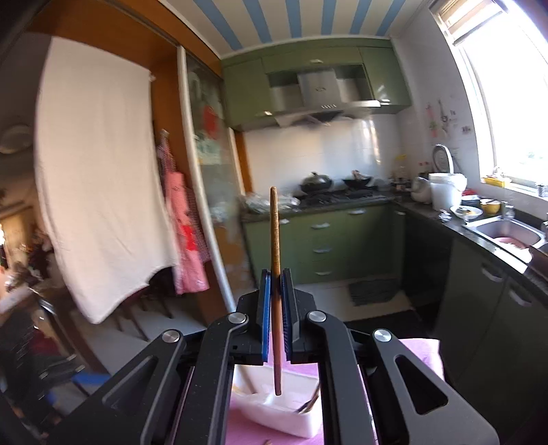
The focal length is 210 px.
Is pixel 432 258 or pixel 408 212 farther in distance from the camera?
pixel 408 212

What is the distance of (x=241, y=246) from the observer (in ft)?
5.856

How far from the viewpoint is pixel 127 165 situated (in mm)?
961

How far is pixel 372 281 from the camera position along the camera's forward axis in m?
1.767

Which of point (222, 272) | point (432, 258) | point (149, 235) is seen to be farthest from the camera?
point (222, 272)

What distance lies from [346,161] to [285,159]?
0.637 meters

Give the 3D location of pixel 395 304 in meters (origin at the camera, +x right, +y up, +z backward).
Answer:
(0.978, -0.625, -1.382)

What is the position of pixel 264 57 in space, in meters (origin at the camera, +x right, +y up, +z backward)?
(-0.075, 1.572, -1.508)

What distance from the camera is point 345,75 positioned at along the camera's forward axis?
167.8 cm

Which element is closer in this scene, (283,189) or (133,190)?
(133,190)

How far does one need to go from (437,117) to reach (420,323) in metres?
1.618

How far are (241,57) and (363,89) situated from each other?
1.223 meters

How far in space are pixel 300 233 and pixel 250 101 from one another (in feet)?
4.180

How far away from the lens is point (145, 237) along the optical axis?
110.3cm

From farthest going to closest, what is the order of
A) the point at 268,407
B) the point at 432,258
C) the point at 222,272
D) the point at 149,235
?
the point at 222,272 → the point at 149,235 → the point at 432,258 → the point at 268,407

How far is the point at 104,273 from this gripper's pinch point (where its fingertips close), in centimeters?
102.8

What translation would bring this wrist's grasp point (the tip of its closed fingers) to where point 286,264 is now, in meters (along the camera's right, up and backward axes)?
(0.130, -0.310, -1.751)

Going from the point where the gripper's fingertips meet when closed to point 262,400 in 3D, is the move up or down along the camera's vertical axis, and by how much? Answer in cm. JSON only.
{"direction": "down", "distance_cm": 19.5}

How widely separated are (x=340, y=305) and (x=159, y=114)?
2.009 m

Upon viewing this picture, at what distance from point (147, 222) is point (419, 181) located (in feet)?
5.972

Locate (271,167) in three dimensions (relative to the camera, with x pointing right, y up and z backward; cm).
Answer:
(-0.8, 61.8, -216.4)

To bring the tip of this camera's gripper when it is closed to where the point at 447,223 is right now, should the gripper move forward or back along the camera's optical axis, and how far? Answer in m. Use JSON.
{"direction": "forward", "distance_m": 0.654}

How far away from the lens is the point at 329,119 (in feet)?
5.793

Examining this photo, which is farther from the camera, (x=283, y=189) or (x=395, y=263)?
(x=283, y=189)

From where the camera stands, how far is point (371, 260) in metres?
1.735

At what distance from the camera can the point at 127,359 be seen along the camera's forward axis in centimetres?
116.9

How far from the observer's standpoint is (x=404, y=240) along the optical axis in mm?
1345
